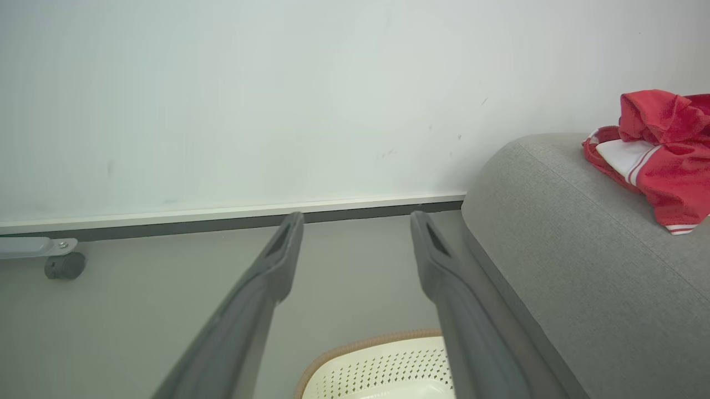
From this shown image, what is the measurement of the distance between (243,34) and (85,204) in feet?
1.567

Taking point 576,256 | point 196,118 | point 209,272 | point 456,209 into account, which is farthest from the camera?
point 456,209

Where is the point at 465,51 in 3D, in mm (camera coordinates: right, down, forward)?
(216, -321, 526)

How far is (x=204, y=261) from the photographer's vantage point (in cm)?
58.7

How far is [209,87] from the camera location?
45.3cm

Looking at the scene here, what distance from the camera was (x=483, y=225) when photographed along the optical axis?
57.9 cm

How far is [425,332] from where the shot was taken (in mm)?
389

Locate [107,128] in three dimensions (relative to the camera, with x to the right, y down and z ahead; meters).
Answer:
(-0.442, -0.148, 0.448)

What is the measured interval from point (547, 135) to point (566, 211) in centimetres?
20.0

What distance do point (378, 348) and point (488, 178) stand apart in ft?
1.346

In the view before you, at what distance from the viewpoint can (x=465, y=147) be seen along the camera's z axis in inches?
26.93

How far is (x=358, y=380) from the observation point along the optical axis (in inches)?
16.25

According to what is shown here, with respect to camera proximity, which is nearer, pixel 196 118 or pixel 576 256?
pixel 576 256

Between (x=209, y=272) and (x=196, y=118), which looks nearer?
(x=196, y=118)

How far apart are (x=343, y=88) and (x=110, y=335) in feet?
2.031

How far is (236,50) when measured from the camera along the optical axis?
1.409 feet

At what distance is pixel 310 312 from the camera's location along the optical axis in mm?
541

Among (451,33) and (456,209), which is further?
(456,209)

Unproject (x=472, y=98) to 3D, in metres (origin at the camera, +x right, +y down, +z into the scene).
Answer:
(0.260, -0.256, 0.599)

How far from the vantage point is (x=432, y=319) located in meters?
0.565

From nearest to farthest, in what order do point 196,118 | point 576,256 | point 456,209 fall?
1. point 576,256
2. point 196,118
3. point 456,209

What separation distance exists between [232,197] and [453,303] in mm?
616

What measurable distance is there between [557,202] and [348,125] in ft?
1.353
